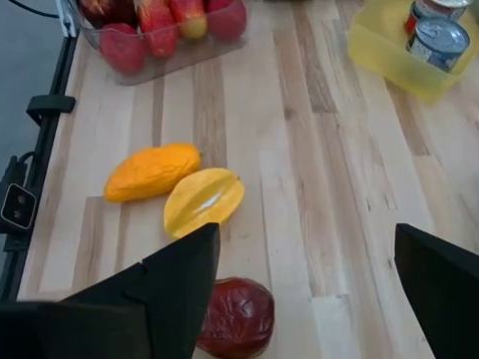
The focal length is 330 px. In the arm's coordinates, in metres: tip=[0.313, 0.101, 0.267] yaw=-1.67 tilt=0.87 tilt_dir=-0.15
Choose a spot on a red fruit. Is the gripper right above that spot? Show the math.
Red fruit: pixel (236, 314)
Where the gripper would land: (273, 317)
Offset right in the picture ≈ -0.034 m
Offset up in the picture ≈ 0.001 m
Picture right, in the arm's axes = (cos(yaw), sin(yaw)) = (cos(-1.67), sin(-1.67)) = (-0.099, -0.995)
Picture up, in the arm's axes = (-sin(yaw), cos(yaw)) = (0.995, -0.099)
Move = offset right × picture right + offset up × picture up = -0.034 × (-0.099, -0.995) + 0.001 × (0.995, -0.099) = (0.004, 0.034) m
Target = tip + move = (0.313, 0.101) + (0.004, 0.034) = (0.317, 0.135) m
Distance to move = √(0.004² + 0.034²) = 0.034 m
Lined up (within 0.02 m)? 0.034 ≥ 0.02, so no
